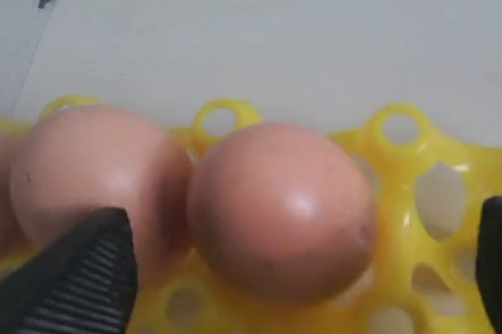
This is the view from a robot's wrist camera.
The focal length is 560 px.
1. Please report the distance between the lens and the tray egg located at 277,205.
4.8 inches.
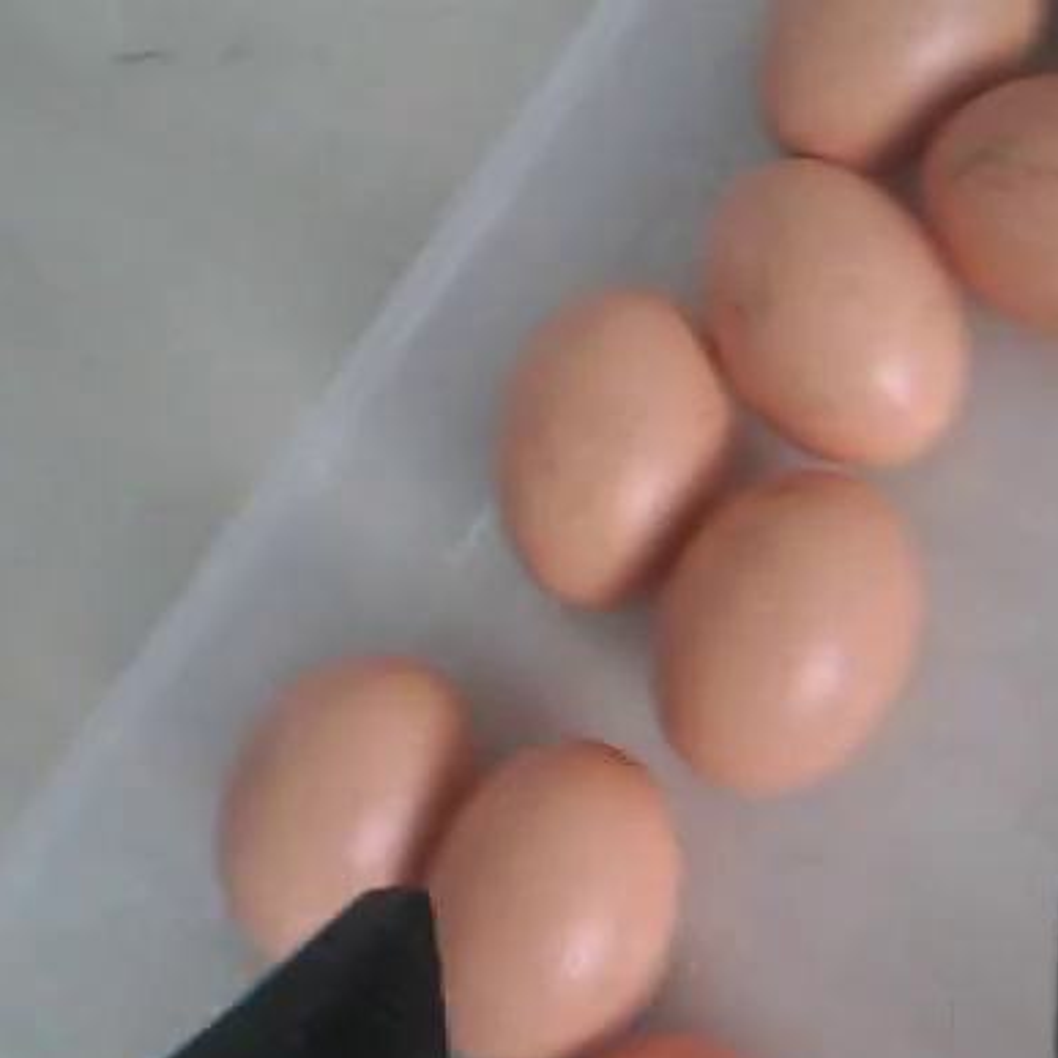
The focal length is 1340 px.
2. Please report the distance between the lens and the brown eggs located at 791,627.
8.5 inches.
